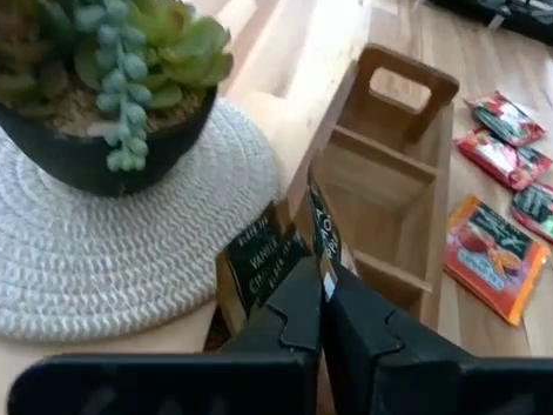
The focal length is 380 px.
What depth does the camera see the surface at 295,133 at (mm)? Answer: 278 mm.
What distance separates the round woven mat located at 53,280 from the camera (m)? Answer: 0.17 m.
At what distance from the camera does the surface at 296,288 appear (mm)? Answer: 83 mm.
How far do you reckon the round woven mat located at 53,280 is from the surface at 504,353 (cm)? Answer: 23 cm.
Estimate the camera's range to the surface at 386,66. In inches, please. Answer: 10 in.
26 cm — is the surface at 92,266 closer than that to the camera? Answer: Yes.
